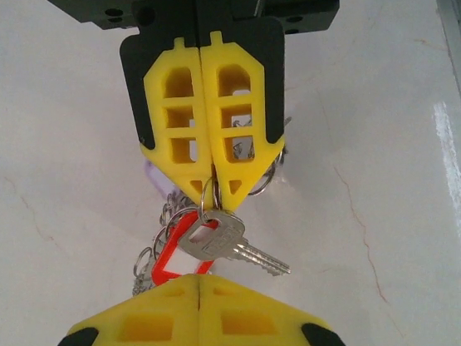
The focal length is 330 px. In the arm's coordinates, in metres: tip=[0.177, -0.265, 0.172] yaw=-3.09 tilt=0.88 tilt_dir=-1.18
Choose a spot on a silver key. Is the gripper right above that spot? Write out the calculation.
Silver key: pixel (225, 241)
Spot straight below the gripper: (284, 291)
Offset right in the image ≈ -0.003 m
Offset up in the image ≈ 0.019 m
Image right, in the arm's axes = (cos(yaw), sin(yaw)) = (cos(-3.09), sin(-3.09)) = (-0.999, -0.052)
Image up, in the arm's axes = (-sin(yaw), cos(yaw)) = (0.052, -0.999)
Move = offset right * image right + offset up * image up = -0.003 * (-0.999, -0.052) + 0.019 * (0.052, -0.999) = (0.004, -0.019) m
Goal = tip + move = (0.177, -0.265) + (0.004, -0.019) = (0.181, -0.284) m
Length of the move = sqrt(0.004^2 + (-0.019)^2) = 0.019 m
Lined up (within 0.02 m)? 0.019 < 0.02, so yes
